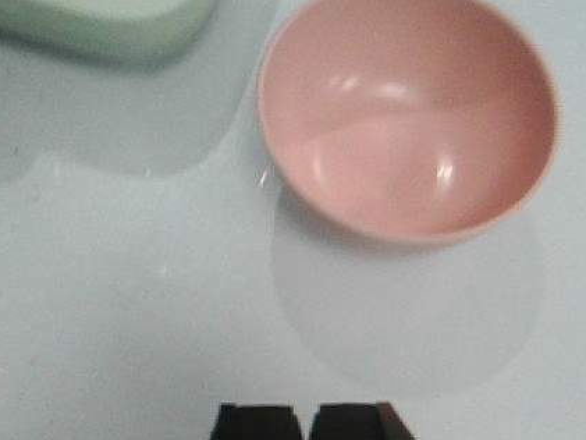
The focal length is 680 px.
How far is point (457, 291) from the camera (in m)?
0.339
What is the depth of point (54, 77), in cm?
37.0
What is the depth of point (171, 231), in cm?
34.3
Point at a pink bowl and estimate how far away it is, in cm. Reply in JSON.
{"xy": [407, 110], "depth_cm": 35.0}
